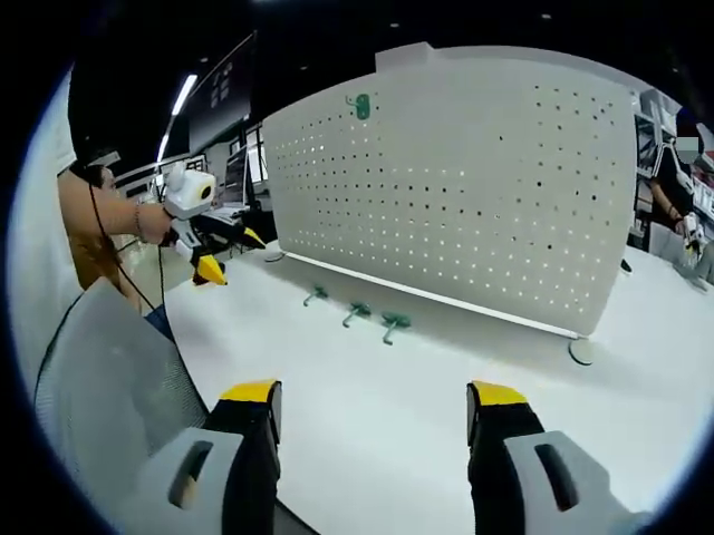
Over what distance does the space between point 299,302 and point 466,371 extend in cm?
29.2

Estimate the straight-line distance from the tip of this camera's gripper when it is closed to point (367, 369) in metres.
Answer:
0.147

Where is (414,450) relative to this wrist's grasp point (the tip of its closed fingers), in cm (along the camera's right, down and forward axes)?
(2.8, 10.4, 3.8)

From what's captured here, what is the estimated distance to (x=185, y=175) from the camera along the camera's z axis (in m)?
0.243

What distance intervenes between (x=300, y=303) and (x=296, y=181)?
268 millimetres

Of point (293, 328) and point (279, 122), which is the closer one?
point (293, 328)

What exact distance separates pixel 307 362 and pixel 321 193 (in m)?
0.317

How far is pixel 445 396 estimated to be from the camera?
0.218 metres

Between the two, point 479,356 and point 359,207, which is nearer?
point 479,356

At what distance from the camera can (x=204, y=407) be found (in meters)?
0.210

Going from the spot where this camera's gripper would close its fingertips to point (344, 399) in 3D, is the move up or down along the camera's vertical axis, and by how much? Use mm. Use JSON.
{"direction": "down", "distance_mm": 78}

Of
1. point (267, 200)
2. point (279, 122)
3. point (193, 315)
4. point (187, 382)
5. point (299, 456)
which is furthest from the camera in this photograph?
point (267, 200)

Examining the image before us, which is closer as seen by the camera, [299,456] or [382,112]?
[299,456]

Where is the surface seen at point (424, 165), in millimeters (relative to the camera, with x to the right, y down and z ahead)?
(76, -152, 300)

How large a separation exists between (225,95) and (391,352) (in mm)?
944

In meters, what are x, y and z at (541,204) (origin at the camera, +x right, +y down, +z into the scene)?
(0.211, -0.086, 0.227)

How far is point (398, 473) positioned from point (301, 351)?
197mm

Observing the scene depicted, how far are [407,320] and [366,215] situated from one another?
7.53 inches

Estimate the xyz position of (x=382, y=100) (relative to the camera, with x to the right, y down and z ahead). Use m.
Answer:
(0.017, -0.261, 0.286)

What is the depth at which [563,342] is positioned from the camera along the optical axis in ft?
0.815

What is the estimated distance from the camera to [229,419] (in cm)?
6.1

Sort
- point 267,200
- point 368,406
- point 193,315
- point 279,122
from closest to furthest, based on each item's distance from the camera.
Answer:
point 368,406, point 193,315, point 279,122, point 267,200

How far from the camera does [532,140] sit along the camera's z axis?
199 millimetres

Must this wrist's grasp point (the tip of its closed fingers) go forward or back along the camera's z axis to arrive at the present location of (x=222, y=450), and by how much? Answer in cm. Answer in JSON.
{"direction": "back", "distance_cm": 8.3}

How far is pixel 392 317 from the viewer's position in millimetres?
333

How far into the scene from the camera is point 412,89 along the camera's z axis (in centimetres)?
25.3

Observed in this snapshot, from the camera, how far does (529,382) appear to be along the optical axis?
208mm
